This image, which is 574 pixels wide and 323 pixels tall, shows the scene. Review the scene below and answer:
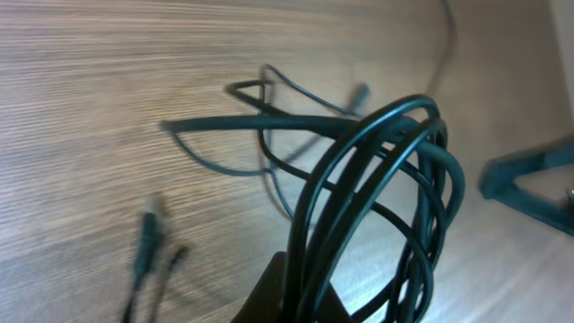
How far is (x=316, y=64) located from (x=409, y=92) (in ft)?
0.439

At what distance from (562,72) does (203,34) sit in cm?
71.6

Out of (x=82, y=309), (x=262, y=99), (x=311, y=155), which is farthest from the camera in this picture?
(x=311, y=155)

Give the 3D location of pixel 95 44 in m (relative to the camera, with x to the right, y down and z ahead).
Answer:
(-0.129, -0.079, 0.215)

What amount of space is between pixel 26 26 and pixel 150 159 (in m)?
0.107

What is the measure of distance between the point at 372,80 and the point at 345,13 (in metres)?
0.076

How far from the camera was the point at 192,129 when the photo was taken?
24.2 cm

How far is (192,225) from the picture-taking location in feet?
0.776

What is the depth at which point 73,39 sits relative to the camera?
20.9 centimetres

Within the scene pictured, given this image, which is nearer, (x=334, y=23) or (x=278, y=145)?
(x=278, y=145)

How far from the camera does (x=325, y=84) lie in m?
0.308

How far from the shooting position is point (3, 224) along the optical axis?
185 millimetres

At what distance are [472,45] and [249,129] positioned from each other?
1.256 feet

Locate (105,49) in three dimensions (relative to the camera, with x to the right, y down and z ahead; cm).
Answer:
(-12.3, -7.6, 21.7)

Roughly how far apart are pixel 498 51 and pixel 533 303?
39.4cm

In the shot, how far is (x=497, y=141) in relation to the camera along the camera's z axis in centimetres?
46.2

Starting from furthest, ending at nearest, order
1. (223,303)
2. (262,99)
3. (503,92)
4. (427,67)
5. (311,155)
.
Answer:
(503,92) > (427,67) > (311,155) > (262,99) > (223,303)

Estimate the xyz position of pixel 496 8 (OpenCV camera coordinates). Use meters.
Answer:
(0.342, -0.249, 0.498)

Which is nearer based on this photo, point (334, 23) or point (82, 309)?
point (82, 309)

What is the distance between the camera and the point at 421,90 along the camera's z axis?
0.381 metres

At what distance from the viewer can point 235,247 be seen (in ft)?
0.824

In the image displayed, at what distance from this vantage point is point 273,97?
27.9cm

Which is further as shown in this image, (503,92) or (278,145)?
(503,92)
